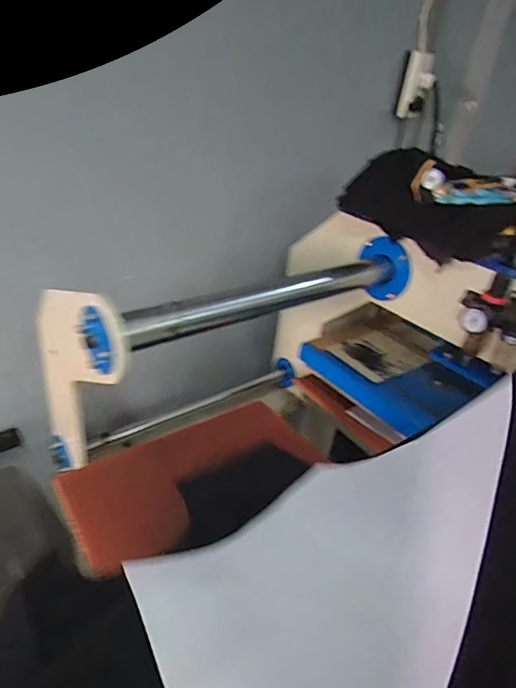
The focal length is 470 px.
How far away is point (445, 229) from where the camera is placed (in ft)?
2.508

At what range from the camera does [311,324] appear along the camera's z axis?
43.91 inches

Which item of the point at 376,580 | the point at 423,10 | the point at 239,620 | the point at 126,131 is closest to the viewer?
the point at 376,580

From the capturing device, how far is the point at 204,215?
130.7 cm

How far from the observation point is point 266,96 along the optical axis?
4.245 feet

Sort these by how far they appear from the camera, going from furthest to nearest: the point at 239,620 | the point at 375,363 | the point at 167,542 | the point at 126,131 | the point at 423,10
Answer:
the point at 126,131 → the point at 423,10 → the point at 375,363 → the point at 167,542 → the point at 239,620

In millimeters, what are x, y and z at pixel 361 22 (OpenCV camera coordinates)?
(260, -807, 1187)

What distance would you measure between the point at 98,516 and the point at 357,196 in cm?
71.5

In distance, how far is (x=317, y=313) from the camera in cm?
108.5

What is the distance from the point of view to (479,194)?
0.746m

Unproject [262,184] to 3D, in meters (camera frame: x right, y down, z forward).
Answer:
(0.013, -0.428, 1.271)

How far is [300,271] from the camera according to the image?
42.78 inches

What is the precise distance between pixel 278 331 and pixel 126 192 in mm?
573

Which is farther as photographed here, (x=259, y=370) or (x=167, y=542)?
(x=259, y=370)

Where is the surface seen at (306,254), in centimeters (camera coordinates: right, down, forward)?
(10.8, -20.0, 105.2)

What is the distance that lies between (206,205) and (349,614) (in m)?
1.151

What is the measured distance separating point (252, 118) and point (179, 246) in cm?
39.9

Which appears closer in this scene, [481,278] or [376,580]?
[376,580]

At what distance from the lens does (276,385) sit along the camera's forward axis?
1217 millimetres

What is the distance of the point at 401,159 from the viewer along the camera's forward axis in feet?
2.587

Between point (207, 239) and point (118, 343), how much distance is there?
835 millimetres

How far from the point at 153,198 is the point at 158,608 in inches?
42.90

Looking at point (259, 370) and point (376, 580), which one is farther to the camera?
point (259, 370)
